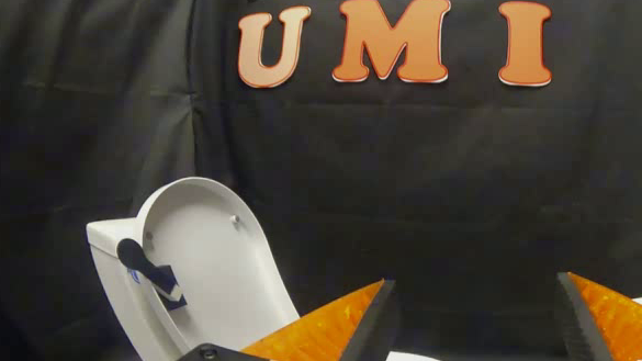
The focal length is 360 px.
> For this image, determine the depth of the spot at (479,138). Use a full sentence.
The z-distance from the camera to the spot at (479,138) is 1.05 metres.
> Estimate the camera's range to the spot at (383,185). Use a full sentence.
From the lens, the spot at (383,185) is about 1.20 metres away.
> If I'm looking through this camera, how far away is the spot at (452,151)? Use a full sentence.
The spot at (452,151) is at a depth of 1.09 metres.
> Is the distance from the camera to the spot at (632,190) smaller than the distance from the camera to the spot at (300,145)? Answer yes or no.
Yes.
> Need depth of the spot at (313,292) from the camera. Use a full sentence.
The spot at (313,292) is at a depth of 1.41 metres.
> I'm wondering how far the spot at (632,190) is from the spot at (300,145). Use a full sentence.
The real-world distance between the spot at (300,145) and the spot at (632,190) is approximately 1.18 metres.
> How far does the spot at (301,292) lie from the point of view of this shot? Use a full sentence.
By my estimate, the spot at (301,292) is 1.44 metres from the camera.
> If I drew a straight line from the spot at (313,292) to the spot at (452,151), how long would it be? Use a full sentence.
The straight-line distance between the spot at (313,292) and the spot at (452,151) is 0.84 metres.
